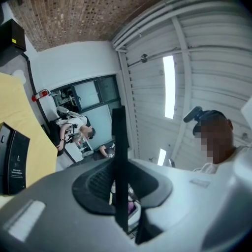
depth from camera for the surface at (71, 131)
113 cm.
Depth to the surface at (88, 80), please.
186 cm.
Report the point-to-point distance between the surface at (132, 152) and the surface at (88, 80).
379 cm.
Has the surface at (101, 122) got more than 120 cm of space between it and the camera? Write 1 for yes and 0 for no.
1
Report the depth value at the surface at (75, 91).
174 cm.
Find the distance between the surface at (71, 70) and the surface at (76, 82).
42 cm.
